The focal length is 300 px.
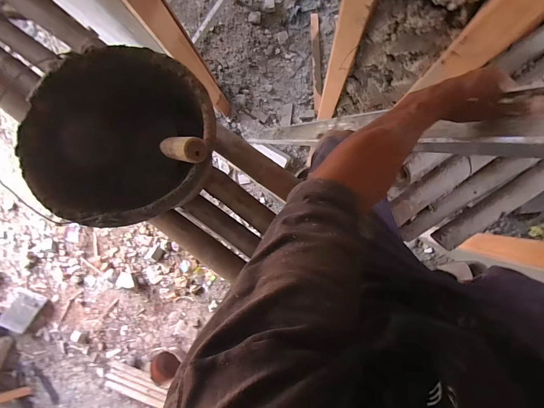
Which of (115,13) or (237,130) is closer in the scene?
(115,13)

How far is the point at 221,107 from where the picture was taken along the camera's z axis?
216.4 cm

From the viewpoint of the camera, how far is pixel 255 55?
234.0 centimetres

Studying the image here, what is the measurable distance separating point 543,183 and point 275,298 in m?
0.689

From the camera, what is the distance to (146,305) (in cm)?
238.4

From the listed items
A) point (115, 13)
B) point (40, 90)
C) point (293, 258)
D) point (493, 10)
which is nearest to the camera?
point (293, 258)

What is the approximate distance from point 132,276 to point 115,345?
580mm

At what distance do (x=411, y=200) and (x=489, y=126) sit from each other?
27.2cm

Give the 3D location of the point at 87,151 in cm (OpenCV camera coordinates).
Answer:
(-32.6, -9.3, 52.6)

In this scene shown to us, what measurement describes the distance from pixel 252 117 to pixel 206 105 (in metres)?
1.969

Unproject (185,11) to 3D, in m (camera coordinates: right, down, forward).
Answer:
(-0.671, -1.497, 2.318)

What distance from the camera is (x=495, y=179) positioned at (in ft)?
2.006

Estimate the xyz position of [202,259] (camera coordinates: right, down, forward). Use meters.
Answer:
(-0.141, 0.114, 0.610)

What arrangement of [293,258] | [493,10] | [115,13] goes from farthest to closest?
[115,13] → [493,10] → [293,258]

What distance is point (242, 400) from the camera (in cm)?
13.8

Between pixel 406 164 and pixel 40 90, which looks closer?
pixel 40 90

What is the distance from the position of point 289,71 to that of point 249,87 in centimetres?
32.6

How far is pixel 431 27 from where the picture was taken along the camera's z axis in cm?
41.9

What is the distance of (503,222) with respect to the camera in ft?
6.927

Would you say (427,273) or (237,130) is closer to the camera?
(427,273)

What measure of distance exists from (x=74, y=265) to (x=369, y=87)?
8.486 feet

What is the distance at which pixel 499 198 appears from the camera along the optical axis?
2.013 ft

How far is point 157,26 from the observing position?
119.7cm
